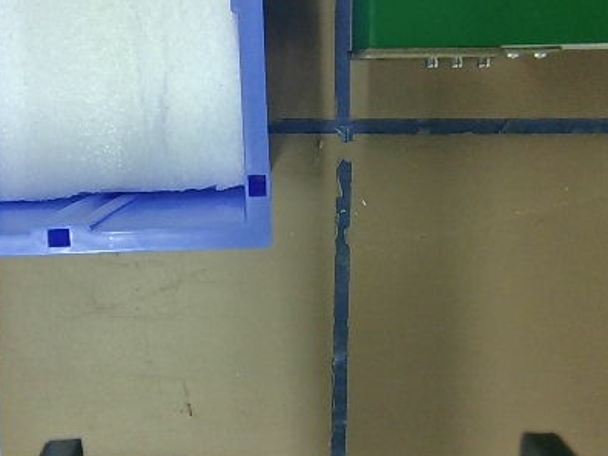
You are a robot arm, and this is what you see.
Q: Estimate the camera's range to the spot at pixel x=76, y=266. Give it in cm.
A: 46.6 centimetres
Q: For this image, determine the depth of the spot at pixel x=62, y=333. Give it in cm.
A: 47.3 centimetres
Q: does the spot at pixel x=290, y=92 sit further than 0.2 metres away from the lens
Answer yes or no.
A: Yes
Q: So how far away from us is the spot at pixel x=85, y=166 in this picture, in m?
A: 0.423 metres
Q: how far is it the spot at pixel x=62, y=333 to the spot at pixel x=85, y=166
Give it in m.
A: 0.124 metres
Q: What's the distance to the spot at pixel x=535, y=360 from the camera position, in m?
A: 0.497 metres
